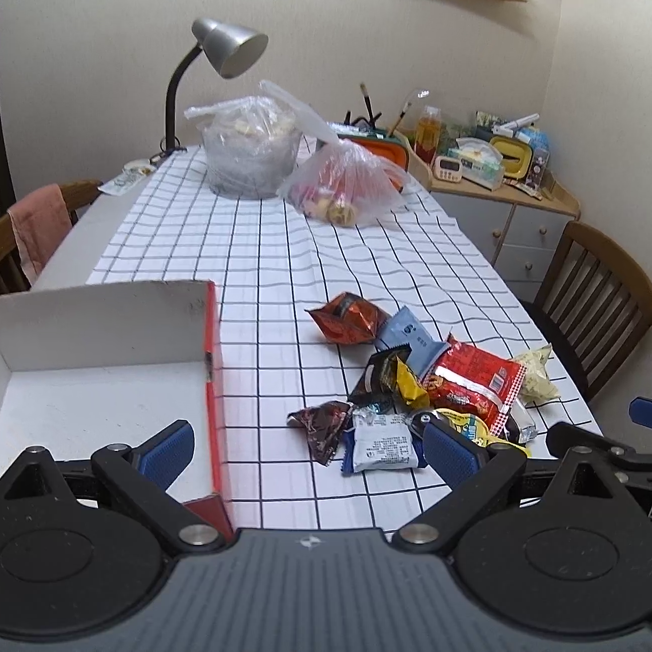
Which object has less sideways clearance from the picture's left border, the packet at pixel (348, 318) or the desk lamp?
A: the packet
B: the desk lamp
B
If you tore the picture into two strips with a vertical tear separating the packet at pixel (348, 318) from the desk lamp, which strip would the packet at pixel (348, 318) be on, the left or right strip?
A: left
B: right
B
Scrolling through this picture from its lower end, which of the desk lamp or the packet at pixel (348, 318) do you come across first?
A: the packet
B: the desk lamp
A
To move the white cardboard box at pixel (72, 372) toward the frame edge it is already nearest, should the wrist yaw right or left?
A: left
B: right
B
